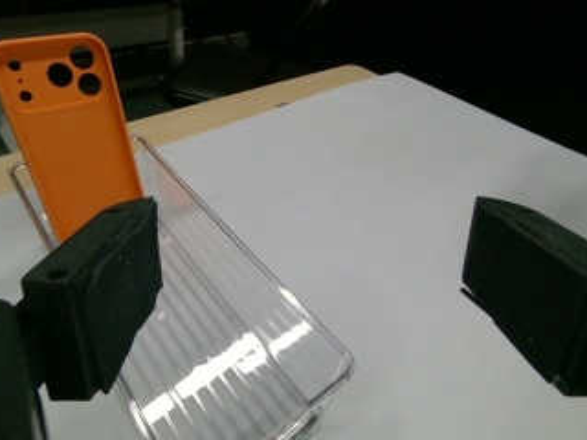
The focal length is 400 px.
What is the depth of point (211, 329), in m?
0.287
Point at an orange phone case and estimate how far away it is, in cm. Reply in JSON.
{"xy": [43, 63], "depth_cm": 27.0}
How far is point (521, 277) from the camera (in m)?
0.082
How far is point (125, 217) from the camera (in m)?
0.090
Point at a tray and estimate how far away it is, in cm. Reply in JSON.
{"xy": [237, 367], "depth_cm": 26.7}
